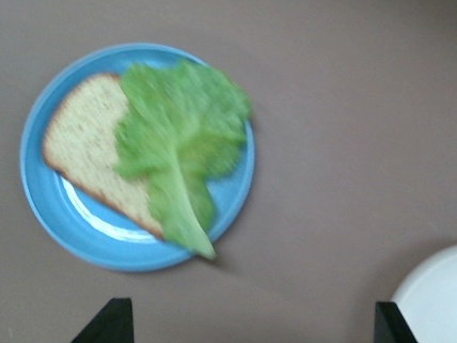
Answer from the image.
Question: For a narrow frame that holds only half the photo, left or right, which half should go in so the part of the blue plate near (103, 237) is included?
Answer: Left.

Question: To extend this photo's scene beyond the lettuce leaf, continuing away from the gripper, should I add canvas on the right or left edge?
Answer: Left.

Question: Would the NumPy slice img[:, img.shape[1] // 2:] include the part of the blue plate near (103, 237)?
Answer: No.

